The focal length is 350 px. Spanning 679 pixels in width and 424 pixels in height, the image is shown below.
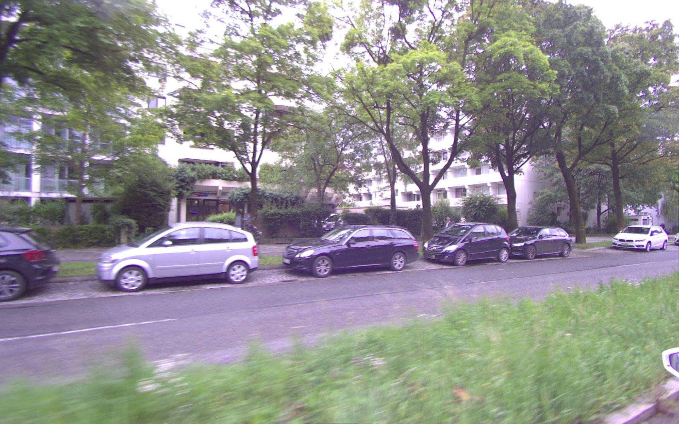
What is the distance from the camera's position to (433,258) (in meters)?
14.7

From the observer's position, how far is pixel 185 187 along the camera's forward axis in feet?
82.7

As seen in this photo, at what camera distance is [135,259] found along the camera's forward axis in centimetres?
799

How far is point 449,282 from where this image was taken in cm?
886

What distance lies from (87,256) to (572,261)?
18152 millimetres

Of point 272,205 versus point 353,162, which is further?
point 353,162

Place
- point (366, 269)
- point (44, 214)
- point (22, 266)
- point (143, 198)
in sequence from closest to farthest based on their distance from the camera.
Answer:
1. point (22, 266)
2. point (366, 269)
3. point (143, 198)
4. point (44, 214)

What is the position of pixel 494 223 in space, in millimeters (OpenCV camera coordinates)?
(13776, 794, 31426)

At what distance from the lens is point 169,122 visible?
13.5m

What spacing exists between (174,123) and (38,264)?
762cm

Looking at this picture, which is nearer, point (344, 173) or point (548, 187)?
point (344, 173)

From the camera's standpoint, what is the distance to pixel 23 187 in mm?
25853

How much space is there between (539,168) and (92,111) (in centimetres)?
4090

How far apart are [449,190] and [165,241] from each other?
45231 mm

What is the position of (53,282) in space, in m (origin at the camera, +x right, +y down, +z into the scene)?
(-6.92, 1.56, 8.36)

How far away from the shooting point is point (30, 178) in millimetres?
26001

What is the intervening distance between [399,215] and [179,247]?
19.1 metres

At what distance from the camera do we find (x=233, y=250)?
9.14m

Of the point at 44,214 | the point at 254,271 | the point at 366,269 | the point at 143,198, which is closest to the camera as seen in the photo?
the point at 254,271

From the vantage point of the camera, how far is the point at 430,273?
34.5 feet

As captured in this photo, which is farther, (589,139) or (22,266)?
(589,139)

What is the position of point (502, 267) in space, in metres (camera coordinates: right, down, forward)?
(5.49, 1.74, 11.90)

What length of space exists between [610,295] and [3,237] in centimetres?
1065
